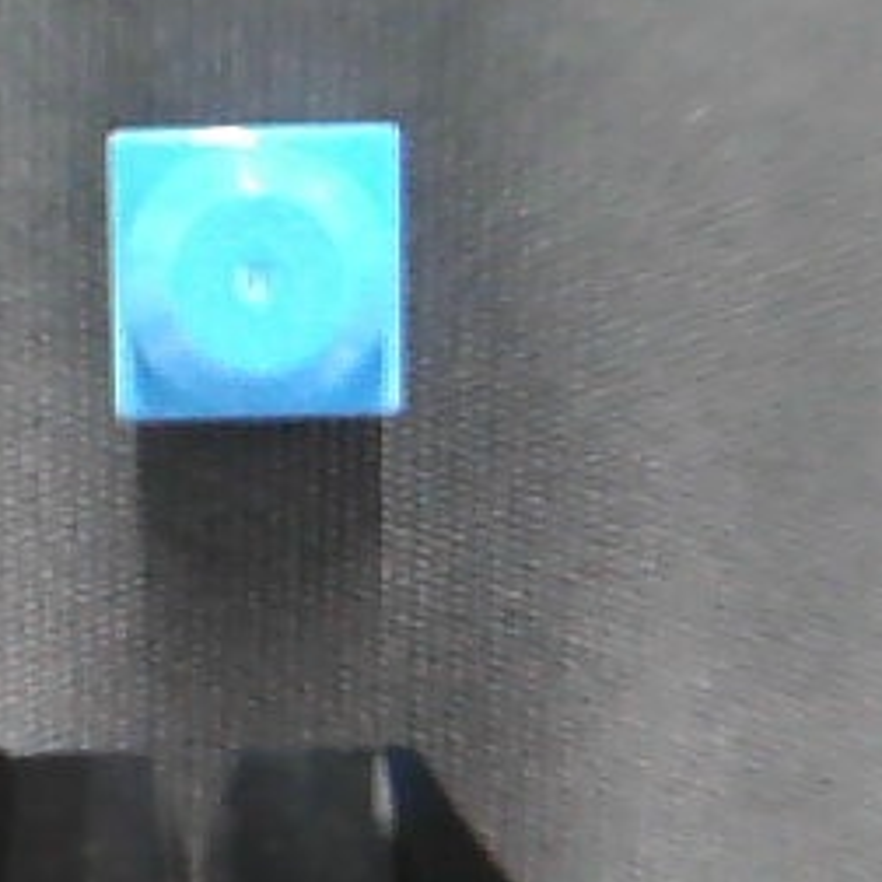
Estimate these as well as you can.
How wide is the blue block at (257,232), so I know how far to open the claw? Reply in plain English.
Edge to edge, the blue block at (257,232) spans 3.2 centimeters.
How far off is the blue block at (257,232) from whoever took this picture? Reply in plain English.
The distance between the lens and the blue block at (257,232) is 19.5 centimeters.
